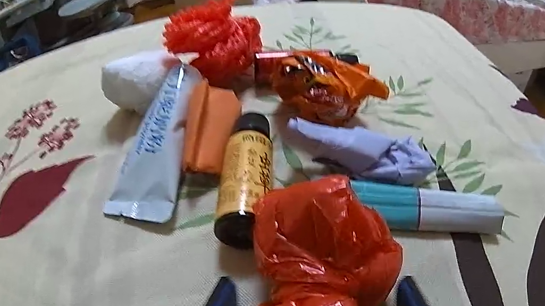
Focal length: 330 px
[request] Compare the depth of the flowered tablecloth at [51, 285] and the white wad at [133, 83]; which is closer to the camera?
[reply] the flowered tablecloth
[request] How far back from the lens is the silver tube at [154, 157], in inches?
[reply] 5.7 inches
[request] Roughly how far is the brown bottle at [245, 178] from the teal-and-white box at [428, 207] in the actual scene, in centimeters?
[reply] 8.1 centimeters
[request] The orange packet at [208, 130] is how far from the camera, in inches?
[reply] 6.2 inches
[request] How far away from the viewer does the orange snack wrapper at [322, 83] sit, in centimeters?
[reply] 15.8 centimeters
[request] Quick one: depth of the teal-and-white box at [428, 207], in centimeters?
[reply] 14.1 centimeters
